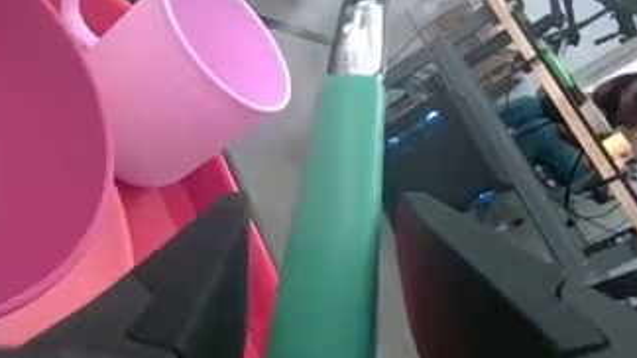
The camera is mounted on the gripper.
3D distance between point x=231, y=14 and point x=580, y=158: 2.88 metres
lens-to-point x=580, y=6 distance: 3.36 metres
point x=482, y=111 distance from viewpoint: 2.62 metres
